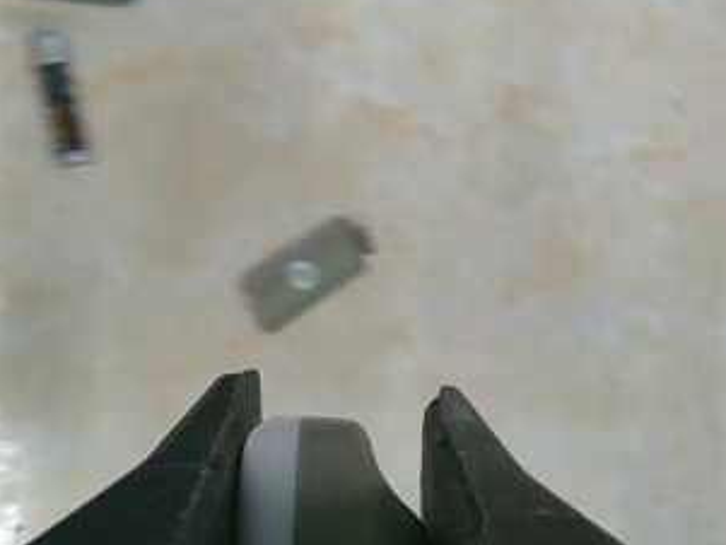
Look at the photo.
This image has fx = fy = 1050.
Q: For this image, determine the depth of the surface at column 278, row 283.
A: 15.6 in.
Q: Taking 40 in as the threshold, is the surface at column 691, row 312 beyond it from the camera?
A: Nope.
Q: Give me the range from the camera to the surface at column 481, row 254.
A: 18.6 in.
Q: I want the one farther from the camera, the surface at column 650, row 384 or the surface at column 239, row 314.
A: The surface at column 650, row 384.
